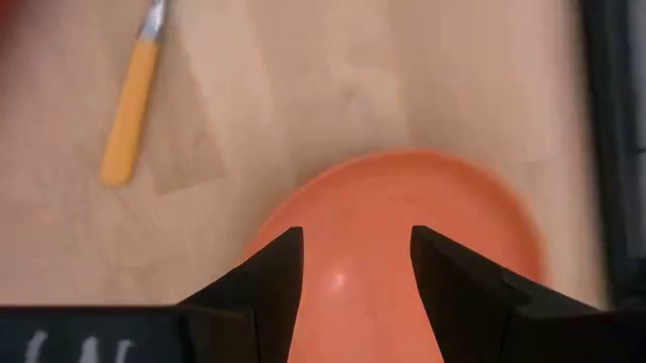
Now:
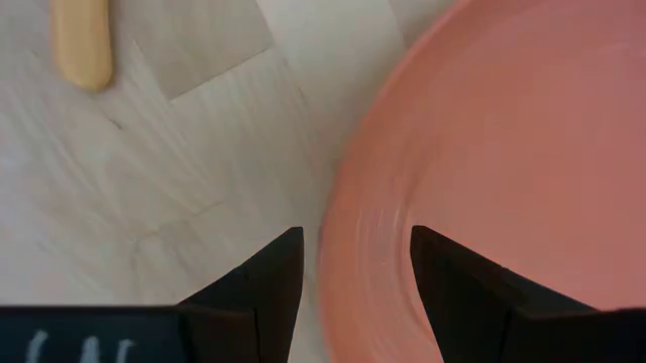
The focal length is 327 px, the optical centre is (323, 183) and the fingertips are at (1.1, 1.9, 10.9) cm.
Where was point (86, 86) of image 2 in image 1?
[111, 182]
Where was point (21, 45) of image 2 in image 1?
[80, 157]
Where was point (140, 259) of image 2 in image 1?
[117, 284]
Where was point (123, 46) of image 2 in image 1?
[139, 164]
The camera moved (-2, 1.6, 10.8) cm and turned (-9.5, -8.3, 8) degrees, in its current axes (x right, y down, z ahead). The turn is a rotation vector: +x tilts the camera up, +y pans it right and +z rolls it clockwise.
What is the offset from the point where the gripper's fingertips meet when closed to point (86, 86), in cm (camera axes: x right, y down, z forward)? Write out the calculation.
Same point in image 1: (111, 182)
Lens distortion: small
Without the rotation = (111, 182) rotated by (9.5, 8.3, -8) degrees = (170, 154)
Shift in x = 170 - 86 = 84 px
Pixels from centre = 170 - 323 = -153 px
Depth = (focal length * move right - pixels from centre * move ahead) / shift = (327 * (-2) - (-153) * 10.8) / 84 = (-654 - (-1652.4)) / 84 = 998.4 / 84 = 11.9 cm
Right of the camera = (x - centre x) * depth / focal length = (86 - 323) * 11.9 / 327 = -8.6 cm
Down from the camera = (y - centre y) * depth / focal length = (86 - 183) * 11.9 / 327 = -3.5 cm
Offset = (right, down, depth) - fingertips = (-8.6, -3.5, 11.9) - (1.1, 1.9, 10.9) = (-9.7, -5.4, 1.0) cm
Between the fingers? no
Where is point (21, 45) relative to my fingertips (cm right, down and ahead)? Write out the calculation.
Same point in image 1: (80, 157)
Lens distortion: small
Without the rotation = (80, 157) rotated by (9.5, 8.3, -8) degrees = (139, 135)
Shift in x = 139 - 21 = 118 px
Pixels from centre = 139 - 323 = -184 px
Depth = (focal length * move right - pixels from centre * move ahead) / shift = (327 * (-2) - (-184) * 10.8) / 118 = (-654 - (-1987.2)) / 118 = 1333.2 / 118 = 11.3 cm
Right of the camera = (x - centre x) * depth / focal length = (21 - 323) * 11.3 / 327 = -10.4 cm
Down from the camera = (y - centre y) * depth / focal length = (45 - 183) * 11.3 / 327 = -4.8 cm
Offset = (right, down, depth) - fingertips = (-10.4, -4.8, 11.3) - (1.1, 1.9, 10.9) = (-11.5, -6.7, 0.4) cm
Between the fingers? no
